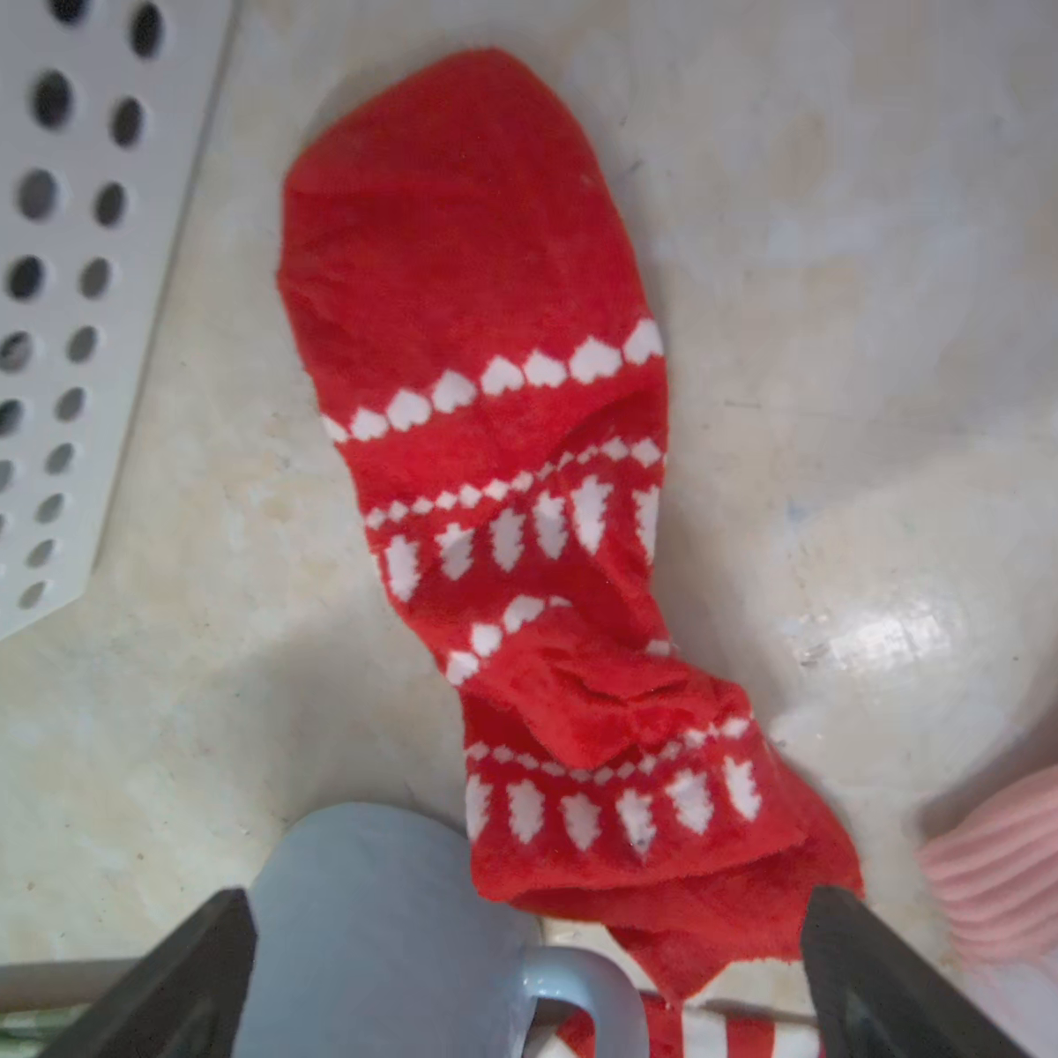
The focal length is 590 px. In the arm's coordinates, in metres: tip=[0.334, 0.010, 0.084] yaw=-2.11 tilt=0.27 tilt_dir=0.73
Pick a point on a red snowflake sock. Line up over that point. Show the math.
Red snowflake sock: pixel (458, 270)
Going straight down, the gripper lands at: (586, 723)
Gap right in the image ≈ -0.032 m
Gap up in the image ≈ 0.089 m
Image right, in the arm's axes = (cos(yaw), sin(yaw)) = (cos(-2.11), sin(-2.11)) = (-0.513, -0.858)
Image up, in the arm's axes = (-sin(yaw), cos(yaw)) = (0.858, -0.513)
Move = gap right × image right + gap up × image up = -0.032 × (-0.513, -0.858) + 0.089 × (0.858, -0.513) = (0.093, -0.018) m
Target = tip + move = (0.334, 0.010) + (0.093, -0.018) = (0.427, -0.008) m
Length of the move = √(0.093² + (-0.018)²) = 0.095 m
Lined up before the move (within 0.02 m)? 0.095 ≥ 0.02, so no
